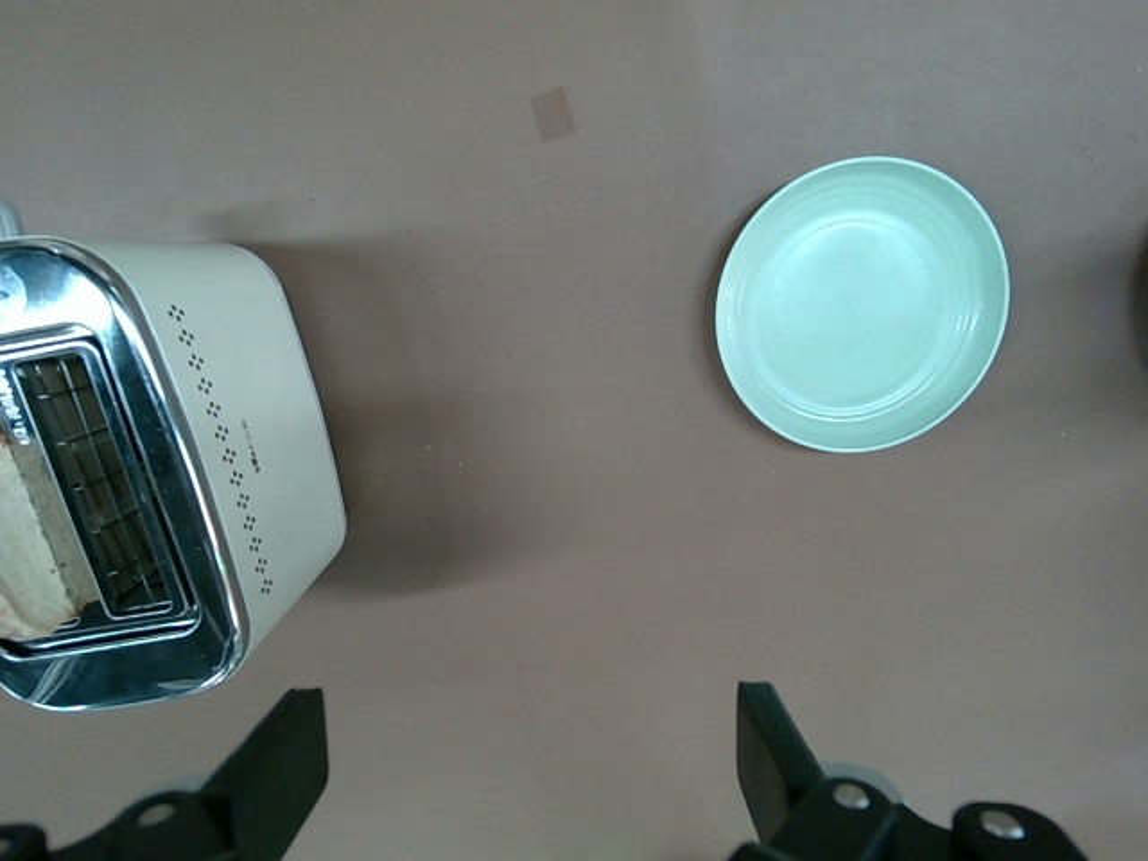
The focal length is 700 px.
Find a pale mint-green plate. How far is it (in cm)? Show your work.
Location: (863, 295)
Opposite edges: (861, 158), (861, 451)
Apparent span = 451 - 158 = 293 px
Physical span: about 20.0 cm
Depth = focal length * physical span / apparent span = 700 * 20.0 / 293 = 47.8 cm
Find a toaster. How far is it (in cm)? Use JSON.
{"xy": [169, 458], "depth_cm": 34.2}
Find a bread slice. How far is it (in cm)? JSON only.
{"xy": [45, 573], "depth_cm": 34.6}
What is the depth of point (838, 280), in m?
0.484
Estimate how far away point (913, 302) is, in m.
0.486
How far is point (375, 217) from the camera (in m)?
0.484
